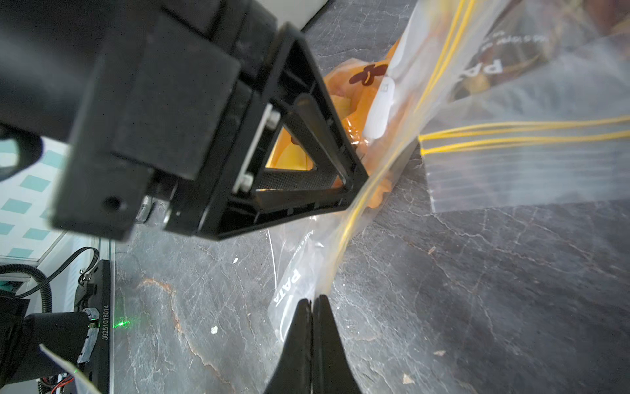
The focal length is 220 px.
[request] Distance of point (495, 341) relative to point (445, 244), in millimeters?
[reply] approx 51 mm
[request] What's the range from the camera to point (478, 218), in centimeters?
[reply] 14.0 cm, roughly.
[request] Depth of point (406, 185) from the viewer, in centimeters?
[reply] Close to 16.9 cm.
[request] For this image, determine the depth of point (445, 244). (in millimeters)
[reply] Somewhere near 144 mm.
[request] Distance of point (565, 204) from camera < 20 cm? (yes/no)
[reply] Yes
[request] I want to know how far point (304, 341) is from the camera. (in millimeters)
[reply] It's about 70 mm away.
